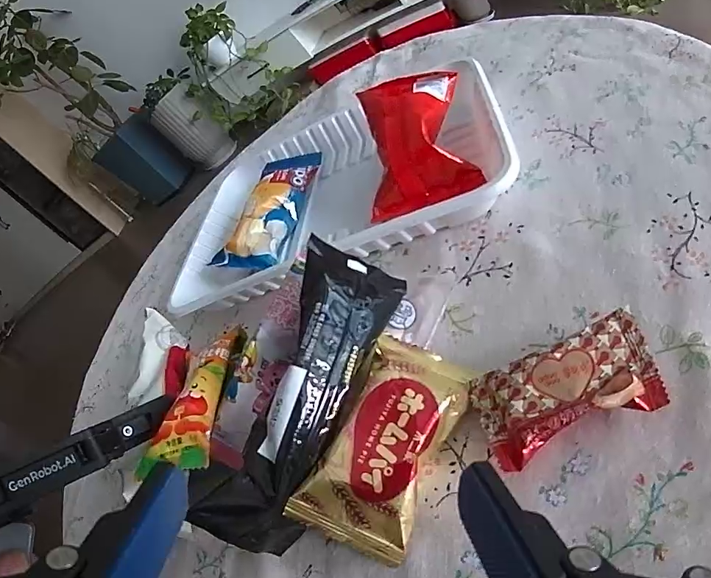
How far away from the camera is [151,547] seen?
7.5cm

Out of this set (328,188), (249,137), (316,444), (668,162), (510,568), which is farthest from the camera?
(249,137)

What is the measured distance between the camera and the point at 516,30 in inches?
15.41

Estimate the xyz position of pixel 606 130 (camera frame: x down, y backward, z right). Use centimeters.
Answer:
(-10.2, -23.7, 15.5)

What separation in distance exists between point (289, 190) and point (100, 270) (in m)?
2.911

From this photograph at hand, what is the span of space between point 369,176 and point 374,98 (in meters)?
0.066

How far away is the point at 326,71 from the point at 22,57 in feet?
5.393

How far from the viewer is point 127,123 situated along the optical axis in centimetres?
222.8

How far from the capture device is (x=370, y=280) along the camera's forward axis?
205mm

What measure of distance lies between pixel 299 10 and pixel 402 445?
222.8 centimetres

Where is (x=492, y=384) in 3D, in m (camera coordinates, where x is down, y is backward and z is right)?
(0.036, -0.169, 0.054)

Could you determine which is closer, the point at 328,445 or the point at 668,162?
the point at 328,445

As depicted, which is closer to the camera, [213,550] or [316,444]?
[316,444]

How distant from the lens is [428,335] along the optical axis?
21.8 centimetres

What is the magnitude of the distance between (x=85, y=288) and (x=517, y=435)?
3200 millimetres

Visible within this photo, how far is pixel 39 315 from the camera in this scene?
10.987 ft

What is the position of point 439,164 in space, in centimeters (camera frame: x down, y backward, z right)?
(-7.5, -26.0, 5.1)

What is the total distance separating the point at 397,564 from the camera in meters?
0.148

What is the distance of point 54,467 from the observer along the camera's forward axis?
0.151m

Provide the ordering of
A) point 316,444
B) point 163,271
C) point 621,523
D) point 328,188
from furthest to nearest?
point 163,271, point 328,188, point 316,444, point 621,523

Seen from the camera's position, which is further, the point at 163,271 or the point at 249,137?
the point at 249,137

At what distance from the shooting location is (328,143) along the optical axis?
40.4cm

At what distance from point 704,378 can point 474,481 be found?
111mm
